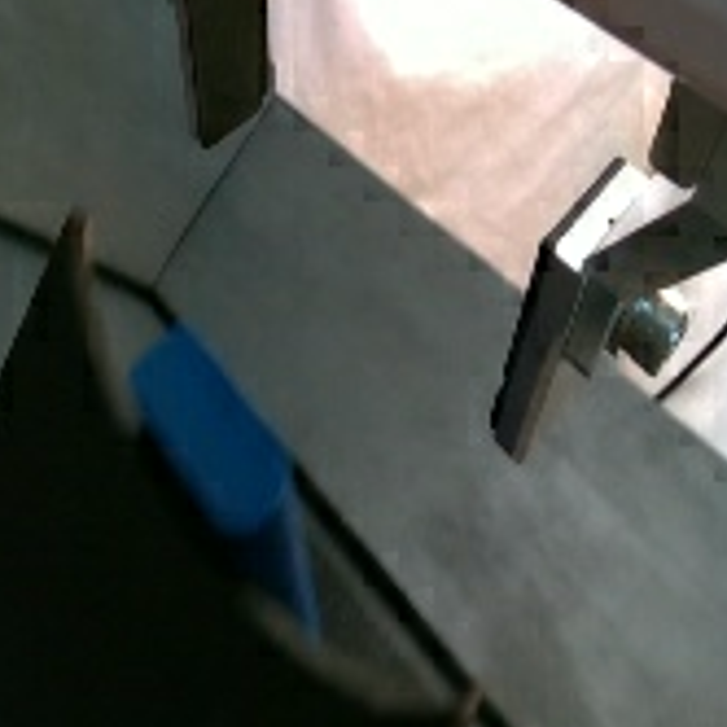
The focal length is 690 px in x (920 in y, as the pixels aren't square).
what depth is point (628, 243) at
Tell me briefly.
It's 10.0 cm away.
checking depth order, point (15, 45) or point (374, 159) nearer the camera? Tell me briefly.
That's point (15, 45).
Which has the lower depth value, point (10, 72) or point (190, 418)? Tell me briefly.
Point (190, 418).
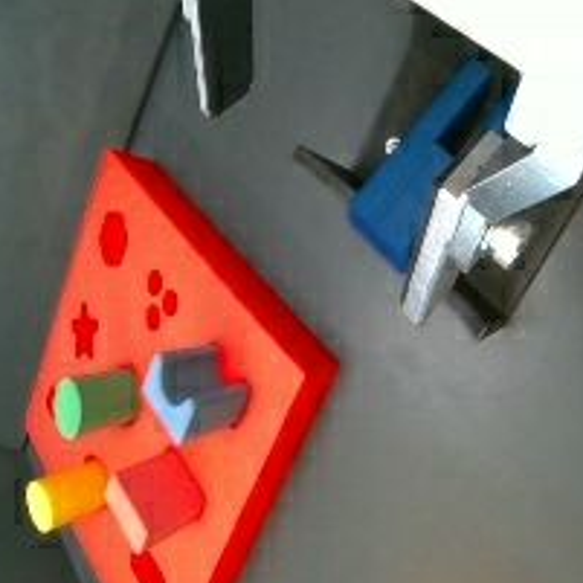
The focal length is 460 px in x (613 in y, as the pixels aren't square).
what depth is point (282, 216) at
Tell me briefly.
It's 34.0 cm away.
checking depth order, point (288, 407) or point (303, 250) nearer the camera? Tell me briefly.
That's point (288, 407).
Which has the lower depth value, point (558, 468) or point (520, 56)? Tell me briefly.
Point (520, 56).
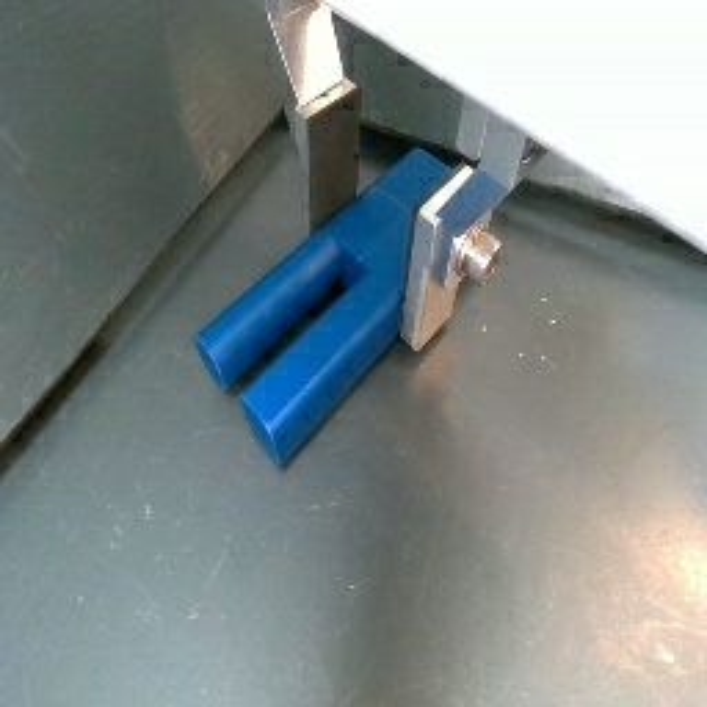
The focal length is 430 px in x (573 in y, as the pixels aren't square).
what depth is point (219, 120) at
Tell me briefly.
It's 17.4 cm away.
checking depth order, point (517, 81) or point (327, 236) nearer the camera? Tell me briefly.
That's point (517, 81).
